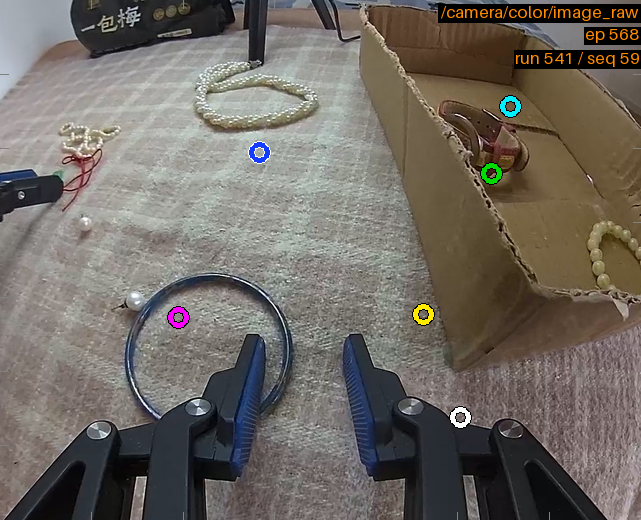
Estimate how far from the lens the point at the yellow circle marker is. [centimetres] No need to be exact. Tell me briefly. It's about 13 cm away.
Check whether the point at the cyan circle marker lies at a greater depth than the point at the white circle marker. yes
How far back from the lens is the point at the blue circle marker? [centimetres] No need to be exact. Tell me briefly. 19 cm or so.
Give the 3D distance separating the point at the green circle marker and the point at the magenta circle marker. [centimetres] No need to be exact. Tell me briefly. approx 17 cm
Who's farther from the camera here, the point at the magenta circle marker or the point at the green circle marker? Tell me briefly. It's the point at the green circle marker.
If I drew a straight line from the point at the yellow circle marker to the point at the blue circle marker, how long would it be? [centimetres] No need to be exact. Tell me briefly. approx 13 cm
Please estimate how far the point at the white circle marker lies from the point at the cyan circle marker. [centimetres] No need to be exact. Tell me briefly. About 24 cm, straight-line.
